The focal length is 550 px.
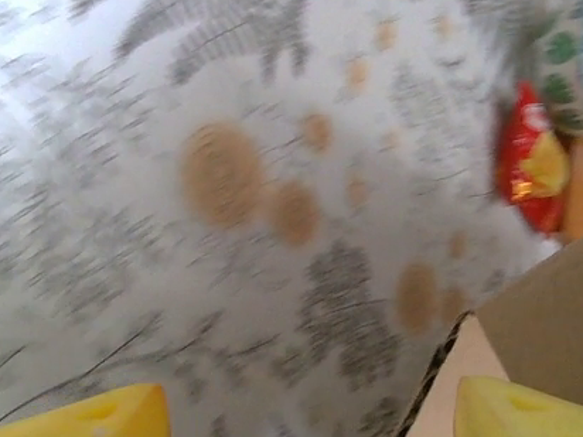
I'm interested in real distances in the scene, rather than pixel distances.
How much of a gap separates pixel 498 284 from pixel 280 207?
8.43 inches

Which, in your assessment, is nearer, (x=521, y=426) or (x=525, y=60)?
(x=521, y=426)

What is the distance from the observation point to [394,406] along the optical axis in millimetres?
291

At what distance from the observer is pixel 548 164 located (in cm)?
38.2

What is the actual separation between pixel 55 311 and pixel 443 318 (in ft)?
0.749

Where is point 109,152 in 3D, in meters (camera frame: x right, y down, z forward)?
(-0.059, -0.022, 0.180)

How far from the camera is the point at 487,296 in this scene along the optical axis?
1.206ft

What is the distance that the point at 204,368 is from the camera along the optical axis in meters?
0.206

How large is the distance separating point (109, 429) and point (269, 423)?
16.5 cm

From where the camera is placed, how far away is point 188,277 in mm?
201

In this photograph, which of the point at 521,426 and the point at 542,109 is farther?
the point at 542,109

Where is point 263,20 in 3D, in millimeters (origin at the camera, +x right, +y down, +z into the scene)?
(-11, -82, 226)

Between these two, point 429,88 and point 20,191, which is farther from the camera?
point 429,88

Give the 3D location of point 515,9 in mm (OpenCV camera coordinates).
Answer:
(168, -157, 404)

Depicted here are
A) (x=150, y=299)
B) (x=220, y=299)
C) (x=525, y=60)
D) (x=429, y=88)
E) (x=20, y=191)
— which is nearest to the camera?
(x=20, y=191)

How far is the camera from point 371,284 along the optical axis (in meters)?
0.277

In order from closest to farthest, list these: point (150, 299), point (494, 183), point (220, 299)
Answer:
point (150, 299) < point (220, 299) < point (494, 183)

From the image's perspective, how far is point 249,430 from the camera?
222 mm

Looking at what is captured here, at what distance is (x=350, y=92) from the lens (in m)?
0.266

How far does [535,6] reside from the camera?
1.411ft

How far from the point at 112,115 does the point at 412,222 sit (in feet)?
0.589

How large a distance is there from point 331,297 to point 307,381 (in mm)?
39

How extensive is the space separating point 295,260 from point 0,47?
136 millimetres
